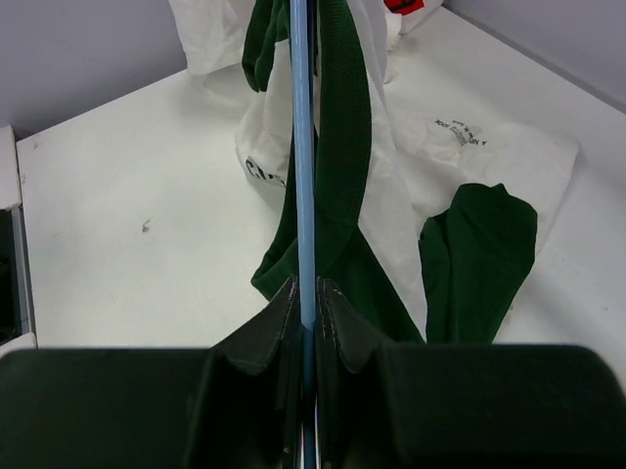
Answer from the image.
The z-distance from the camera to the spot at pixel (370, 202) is 19.7 cm.
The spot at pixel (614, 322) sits 32.5 cm from the camera.
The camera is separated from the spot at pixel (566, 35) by 50.9 cm.
